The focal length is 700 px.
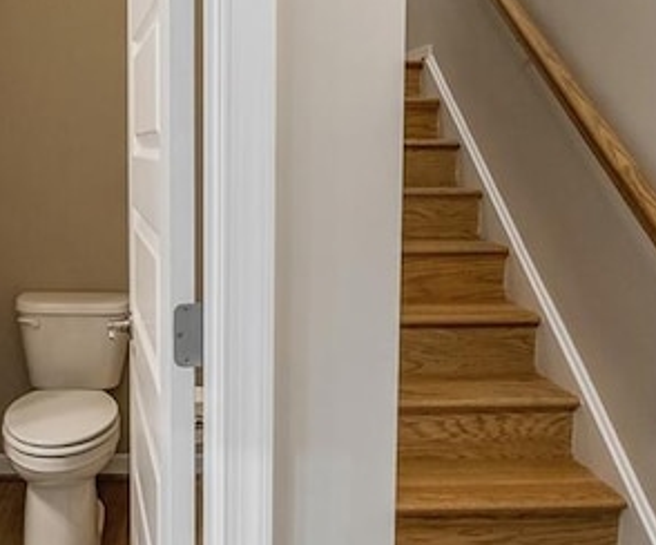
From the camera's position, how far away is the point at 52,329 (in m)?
2.39

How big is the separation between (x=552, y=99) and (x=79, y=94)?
5.31 ft

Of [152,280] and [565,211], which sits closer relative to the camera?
[152,280]

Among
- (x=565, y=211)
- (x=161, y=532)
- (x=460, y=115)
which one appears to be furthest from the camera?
(x=460, y=115)

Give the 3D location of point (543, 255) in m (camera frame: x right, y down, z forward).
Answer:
(0.66, -0.07, 2.43)

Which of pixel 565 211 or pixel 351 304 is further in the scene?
pixel 565 211

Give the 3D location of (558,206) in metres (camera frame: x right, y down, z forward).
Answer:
(0.69, -0.22, 2.34)

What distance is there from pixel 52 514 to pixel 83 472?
0.56 feet

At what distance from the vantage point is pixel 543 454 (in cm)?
224

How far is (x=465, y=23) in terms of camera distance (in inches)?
113

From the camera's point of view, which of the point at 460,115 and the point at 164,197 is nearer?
the point at 164,197

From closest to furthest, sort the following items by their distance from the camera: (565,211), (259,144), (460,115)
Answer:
(259,144) < (565,211) < (460,115)

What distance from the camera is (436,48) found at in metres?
3.17

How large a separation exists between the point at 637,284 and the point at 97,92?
1.82 meters

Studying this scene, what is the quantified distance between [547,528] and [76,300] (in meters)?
1.59

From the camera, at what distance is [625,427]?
6.86ft

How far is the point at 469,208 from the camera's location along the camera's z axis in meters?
2.78

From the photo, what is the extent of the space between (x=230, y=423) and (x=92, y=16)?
6.53 ft

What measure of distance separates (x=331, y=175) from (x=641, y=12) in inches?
55.5

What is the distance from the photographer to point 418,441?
211 cm

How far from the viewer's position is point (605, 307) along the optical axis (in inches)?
84.5

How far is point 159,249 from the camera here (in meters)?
1.07

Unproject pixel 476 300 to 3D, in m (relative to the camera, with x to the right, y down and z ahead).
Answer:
(0.49, 0.08, 2.59)
